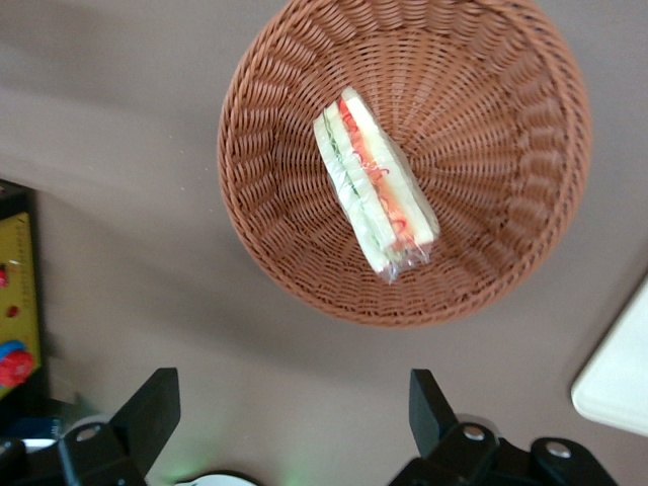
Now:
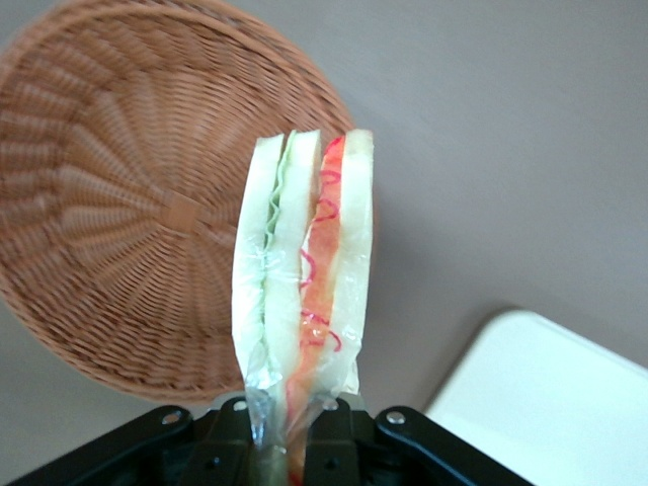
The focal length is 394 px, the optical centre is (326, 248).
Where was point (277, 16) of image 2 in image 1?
out of view
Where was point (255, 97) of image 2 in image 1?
[445, 44]
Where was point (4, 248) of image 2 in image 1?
[253, 223]
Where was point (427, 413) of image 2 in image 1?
[628, 309]
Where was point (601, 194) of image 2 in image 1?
out of view
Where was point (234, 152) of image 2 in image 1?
[429, 101]
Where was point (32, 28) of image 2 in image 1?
[267, 32]
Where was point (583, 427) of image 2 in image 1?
out of view
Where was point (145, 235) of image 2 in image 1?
hidden
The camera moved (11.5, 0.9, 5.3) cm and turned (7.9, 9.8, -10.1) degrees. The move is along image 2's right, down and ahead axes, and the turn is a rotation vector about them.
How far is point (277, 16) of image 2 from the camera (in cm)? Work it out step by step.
In image 1: out of view, so can't triangulate
Depth ≈ 28.3 cm
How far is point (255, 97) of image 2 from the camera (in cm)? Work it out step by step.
In image 1: (445, 44)
Lens distortion: small
Corrected for the turn = (445, 44) rotated by (-7.9, -9.8, 10.1) degrees = (396, 131)
Parallax in x = 396 - 255 = 141 px
Pixels from centre = 396 - 326 = 70 px
Depth = (focal length · move right - pixels from centre · move ahead) / parallax = (394 · 11.5 - 70 · 5.3) / 141 = (4531 - 371) / 141 = 4160 / 141 = 29.5 cm
